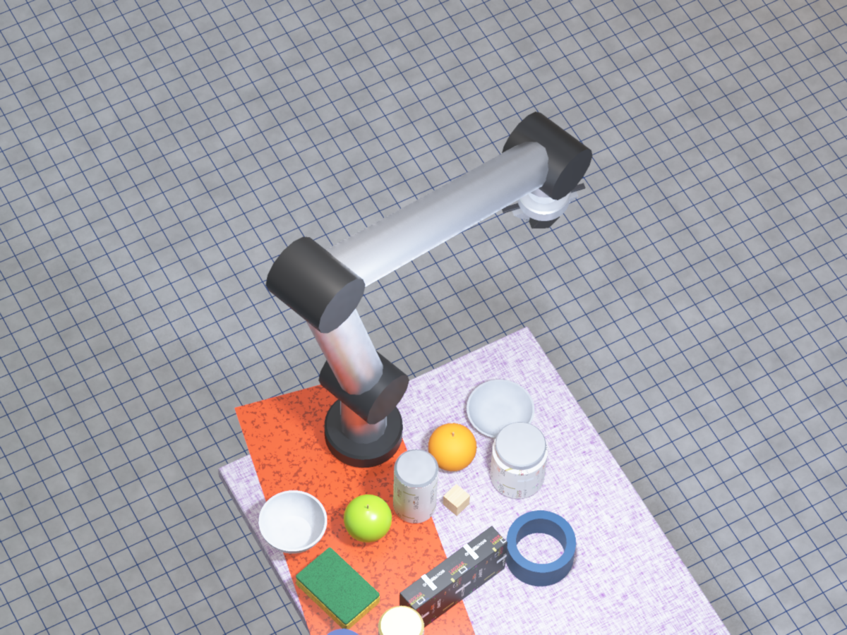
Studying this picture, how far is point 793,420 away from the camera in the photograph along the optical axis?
5244 mm

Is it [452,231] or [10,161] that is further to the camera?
[10,161]

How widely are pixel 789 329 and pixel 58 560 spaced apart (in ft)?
4.875

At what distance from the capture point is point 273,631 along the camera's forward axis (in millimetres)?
4985

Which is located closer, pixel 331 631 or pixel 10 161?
pixel 331 631

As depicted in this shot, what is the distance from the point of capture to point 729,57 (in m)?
5.699

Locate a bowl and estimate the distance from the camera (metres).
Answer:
[293,521], 4.148 metres

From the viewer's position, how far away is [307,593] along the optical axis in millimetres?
4078

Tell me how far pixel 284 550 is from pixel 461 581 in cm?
27.2

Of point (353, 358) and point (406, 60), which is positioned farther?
point (406, 60)

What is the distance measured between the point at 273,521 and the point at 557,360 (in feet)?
4.197

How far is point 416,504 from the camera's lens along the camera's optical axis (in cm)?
409.7

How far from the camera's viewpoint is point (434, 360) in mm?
5296

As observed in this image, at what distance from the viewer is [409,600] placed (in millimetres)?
3991

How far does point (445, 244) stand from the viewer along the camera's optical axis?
5438mm

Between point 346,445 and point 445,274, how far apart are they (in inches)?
49.55

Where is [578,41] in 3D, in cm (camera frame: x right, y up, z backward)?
(32.4, 57.8, -571.3)

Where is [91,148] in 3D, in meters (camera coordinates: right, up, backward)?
(-0.674, 0.343, -5.542)

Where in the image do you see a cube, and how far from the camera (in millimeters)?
(456, 499), 4146 millimeters
